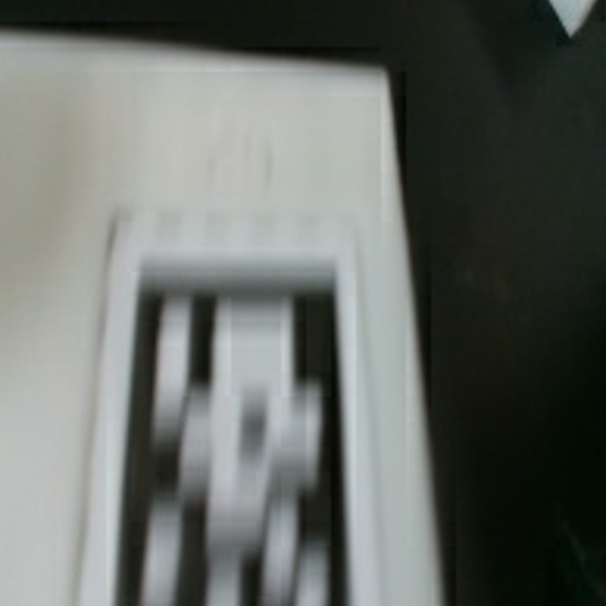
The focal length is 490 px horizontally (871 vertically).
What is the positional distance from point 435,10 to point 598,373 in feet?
0.277

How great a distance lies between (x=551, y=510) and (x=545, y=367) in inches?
0.95

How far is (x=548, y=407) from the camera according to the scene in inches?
5.60

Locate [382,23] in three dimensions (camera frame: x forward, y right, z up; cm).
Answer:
(16.7, 2.7, 5.3)

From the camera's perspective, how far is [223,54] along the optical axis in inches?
6.15

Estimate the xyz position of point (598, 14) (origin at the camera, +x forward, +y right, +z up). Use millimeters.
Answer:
(181, 109, 60)

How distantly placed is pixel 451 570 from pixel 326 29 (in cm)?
10.2

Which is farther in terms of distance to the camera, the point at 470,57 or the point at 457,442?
the point at 470,57

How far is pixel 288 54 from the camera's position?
16.0 cm

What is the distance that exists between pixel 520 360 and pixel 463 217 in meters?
0.030

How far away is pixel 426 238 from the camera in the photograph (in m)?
0.150

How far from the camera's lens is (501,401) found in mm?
141

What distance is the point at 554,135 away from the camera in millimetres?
166

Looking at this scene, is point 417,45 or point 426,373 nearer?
point 426,373

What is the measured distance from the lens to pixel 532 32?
6.89 inches

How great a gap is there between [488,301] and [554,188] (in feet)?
0.117

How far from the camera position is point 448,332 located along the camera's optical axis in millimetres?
144

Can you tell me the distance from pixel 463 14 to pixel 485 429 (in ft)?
0.277

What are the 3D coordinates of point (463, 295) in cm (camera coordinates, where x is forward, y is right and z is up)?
(14.7, 4.8, 0.1)

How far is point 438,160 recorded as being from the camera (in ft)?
0.517

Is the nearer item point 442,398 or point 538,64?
point 442,398
